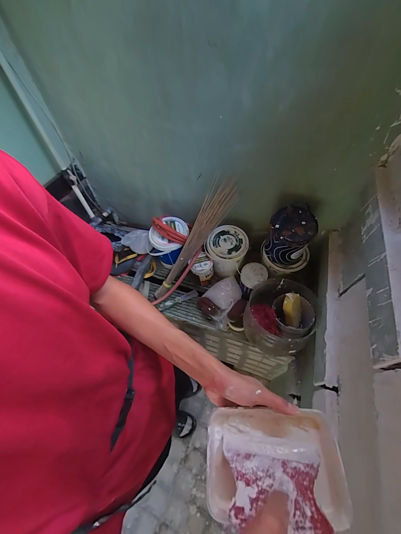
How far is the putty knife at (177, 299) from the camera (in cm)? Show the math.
Edges: (157, 309), (197, 291)
Real span across the view ~ 20.1 cm
Apparent span = sqrt((197 - 157)**2 + (309 - 291)**2) = 44 px
Focal length ~ 220 px
Depth = focal length * real span / apparent span = 220 * 20.1 / 44 = 100.5 cm
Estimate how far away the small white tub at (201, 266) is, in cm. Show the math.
Edges: (195, 259), (212, 278)
Real span across the view ~ 11.2 cm
Apparent span = sqrt((212 - 195)**2 + (278 - 259)**2) = 25 px
Depth = focal length * real span / apparent span = 220 * 11.2 / 25 = 98.6 cm
